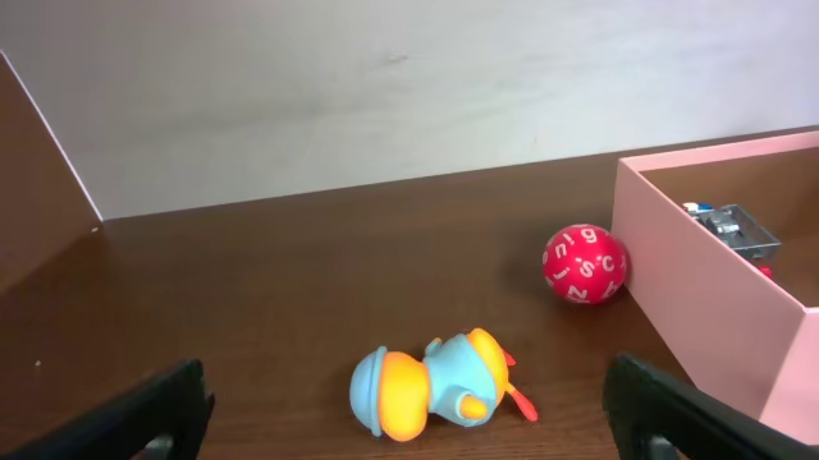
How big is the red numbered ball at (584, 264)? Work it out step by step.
True size ≈ 6.4 cm
Endpoints: (543, 264), (627, 264)
Size in pixels = 627 - 543 = 84 px
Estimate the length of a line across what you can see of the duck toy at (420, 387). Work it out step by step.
True size ≈ 10.2 cm
Endpoints: (349, 399), (509, 374)
Size in pixels = √((509 - 349)² + (399 - 374)²) = 162 px
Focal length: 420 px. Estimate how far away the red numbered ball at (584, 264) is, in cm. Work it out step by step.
Depth = focal length × true size / size in pixels = 420 × 6.4 / 84 = 32.0 cm
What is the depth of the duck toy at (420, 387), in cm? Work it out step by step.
Depth = focal length × true size / size in pixels = 420 × 10.2 / 162 = 26.4 cm
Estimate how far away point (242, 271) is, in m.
0.476
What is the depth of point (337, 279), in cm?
43.3
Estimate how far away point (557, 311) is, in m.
0.342
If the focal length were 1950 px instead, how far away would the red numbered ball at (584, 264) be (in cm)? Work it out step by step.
Depth = focal length × true size / size in pixels = 1950 × 6.4 / 84 = 148.6 cm
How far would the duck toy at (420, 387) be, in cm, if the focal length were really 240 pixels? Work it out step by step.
Depth = focal length × true size / size in pixels = 240 × 10.2 / 162 = 15.1 cm
